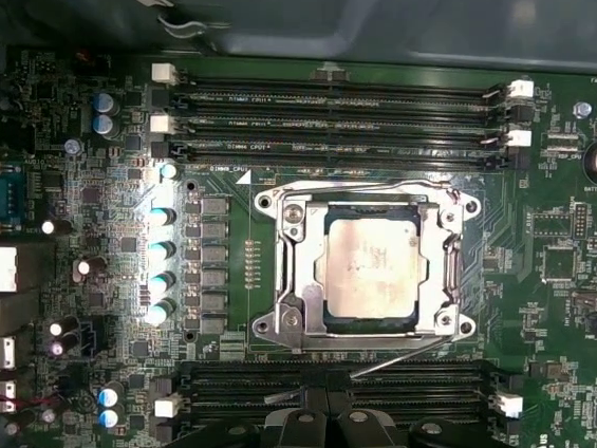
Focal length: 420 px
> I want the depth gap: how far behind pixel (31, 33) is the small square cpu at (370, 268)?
3.7 cm
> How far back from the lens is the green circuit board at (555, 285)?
19.8 cm
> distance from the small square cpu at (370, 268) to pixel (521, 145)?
8.3 cm
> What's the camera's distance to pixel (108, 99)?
17.3 cm
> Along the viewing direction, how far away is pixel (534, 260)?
19.7 cm
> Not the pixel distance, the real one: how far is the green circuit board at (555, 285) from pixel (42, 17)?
24.1 cm
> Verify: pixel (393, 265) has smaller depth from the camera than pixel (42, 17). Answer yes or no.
no
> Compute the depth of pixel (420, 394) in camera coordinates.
19.2 cm
